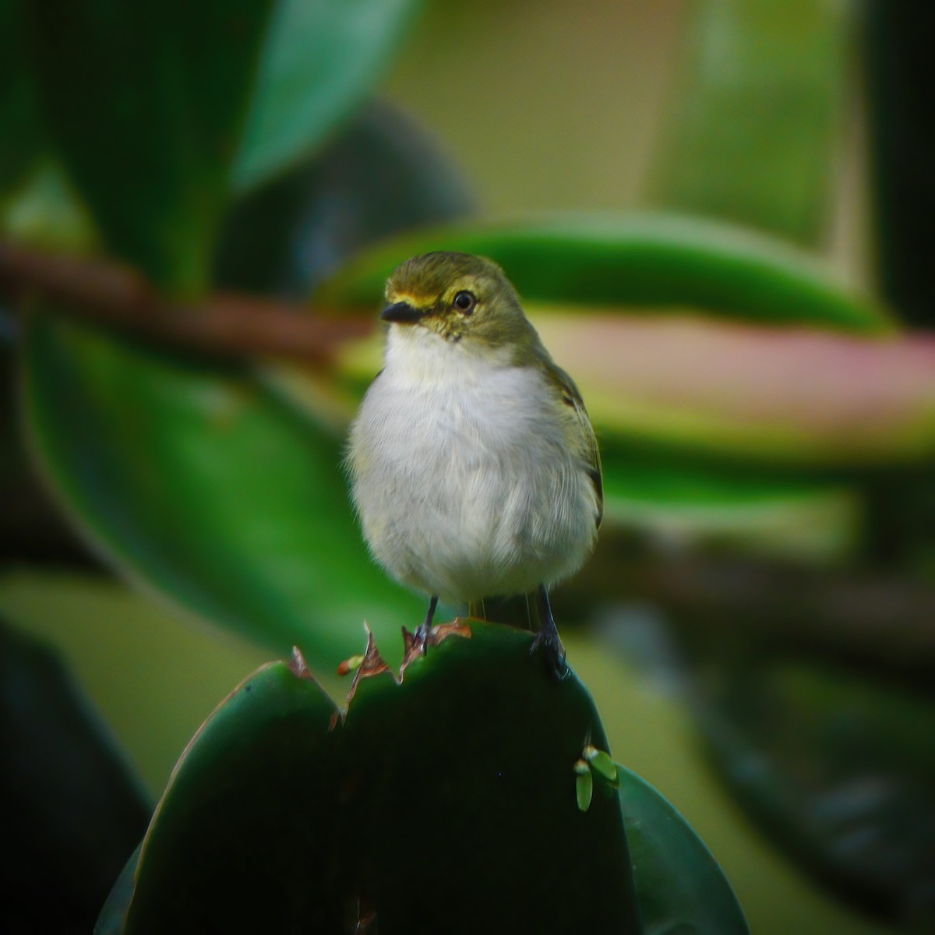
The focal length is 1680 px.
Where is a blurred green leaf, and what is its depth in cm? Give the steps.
Position in the image: (634, 270)
Edges: (326, 284), (887, 317)
Span in the image = sqrt((887 - 326)^2 + (317 - 284)^2) = 562 px
Physical span: about 12.0 cm
Depth = focal length * physical span / span in the image = 1680 * 12.0 / 562 = 35.9 cm
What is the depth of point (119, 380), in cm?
37.6
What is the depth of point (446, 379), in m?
0.284
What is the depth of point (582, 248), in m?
0.355
